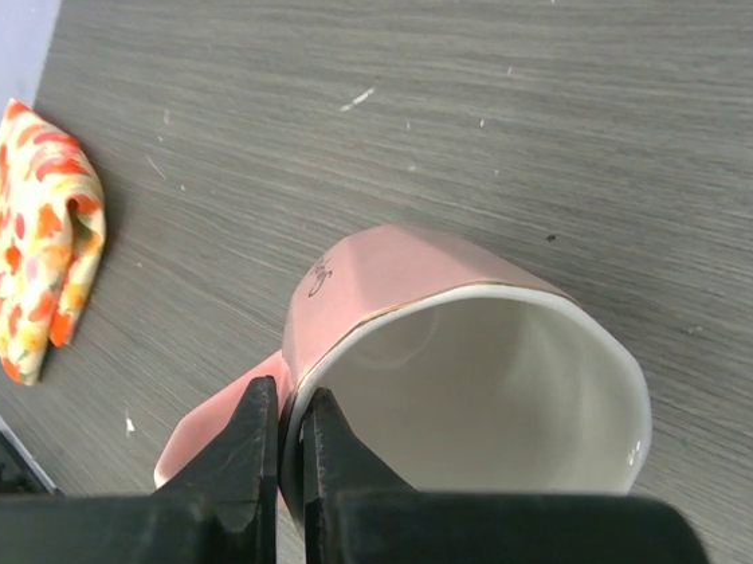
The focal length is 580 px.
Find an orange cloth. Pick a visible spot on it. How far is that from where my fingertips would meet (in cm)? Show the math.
Where the fingertips would meet: pixel (295, 398), depth ~ 14.9 cm
Orange cloth: pixel (39, 239), depth ~ 47.1 cm
Ahead = object depth - fingertip depth = 47.1 - 14.9 = 32.2 cm
Right of the fingertips ~ -21.5 cm
Down from the fingertips ~ -9.0 cm
Total distance = sqrt(ahead**2 + right**2 + down**2) = sqrt(32.2**2 + (-21.5)**2 + (-9.0)**2) = 39.8 cm
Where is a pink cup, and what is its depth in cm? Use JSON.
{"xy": [486, 384], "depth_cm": 16.8}
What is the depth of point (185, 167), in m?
0.436
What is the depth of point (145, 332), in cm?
44.9
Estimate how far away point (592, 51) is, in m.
0.260
